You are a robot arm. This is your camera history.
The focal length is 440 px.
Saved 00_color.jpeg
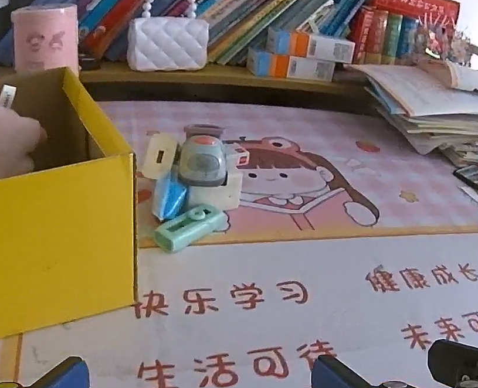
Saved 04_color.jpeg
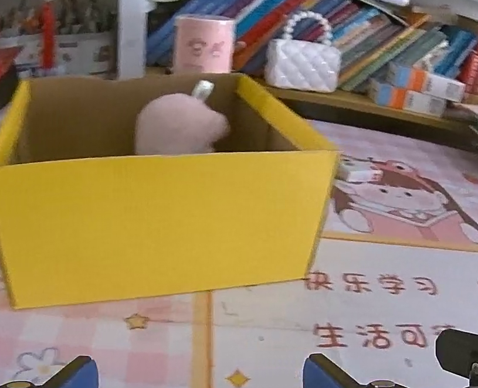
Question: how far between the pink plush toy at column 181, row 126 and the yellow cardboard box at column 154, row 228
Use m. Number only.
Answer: 0.140

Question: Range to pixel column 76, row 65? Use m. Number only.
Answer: 0.827

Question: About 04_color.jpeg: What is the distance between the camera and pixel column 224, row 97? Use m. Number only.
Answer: 0.476

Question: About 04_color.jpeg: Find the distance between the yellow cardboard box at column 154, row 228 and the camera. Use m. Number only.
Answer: 0.288

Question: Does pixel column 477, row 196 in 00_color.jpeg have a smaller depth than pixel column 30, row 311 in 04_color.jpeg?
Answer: no

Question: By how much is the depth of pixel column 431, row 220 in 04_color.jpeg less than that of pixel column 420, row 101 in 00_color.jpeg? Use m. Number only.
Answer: 0.078

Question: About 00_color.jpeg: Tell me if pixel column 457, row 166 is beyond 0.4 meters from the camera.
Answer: yes

